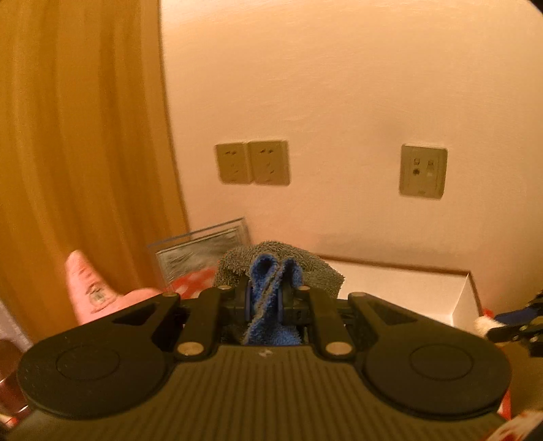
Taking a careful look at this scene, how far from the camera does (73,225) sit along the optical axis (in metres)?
0.380

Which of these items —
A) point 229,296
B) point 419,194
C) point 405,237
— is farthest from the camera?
point 405,237

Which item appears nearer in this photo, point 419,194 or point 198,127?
point 419,194

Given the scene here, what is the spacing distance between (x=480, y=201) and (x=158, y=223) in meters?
0.697

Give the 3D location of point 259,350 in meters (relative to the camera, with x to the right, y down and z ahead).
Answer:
(-0.002, 0.036, 0.060)

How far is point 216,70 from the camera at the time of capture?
18.55 inches

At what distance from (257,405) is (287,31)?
508 mm

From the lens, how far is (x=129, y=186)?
1.626 ft

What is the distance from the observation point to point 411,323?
0.064 metres

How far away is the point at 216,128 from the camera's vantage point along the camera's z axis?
0.527 metres

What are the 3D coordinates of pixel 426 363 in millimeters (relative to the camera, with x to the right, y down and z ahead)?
(41, 38, 46)

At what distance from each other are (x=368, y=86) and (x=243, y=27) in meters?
0.274

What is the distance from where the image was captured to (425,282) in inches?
15.60

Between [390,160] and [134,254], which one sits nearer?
[390,160]

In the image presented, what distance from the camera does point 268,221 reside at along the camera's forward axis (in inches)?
21.94

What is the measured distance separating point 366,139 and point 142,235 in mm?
514

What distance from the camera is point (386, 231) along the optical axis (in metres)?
0.441

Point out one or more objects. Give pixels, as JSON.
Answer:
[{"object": "cloth", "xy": [272, 288]}]
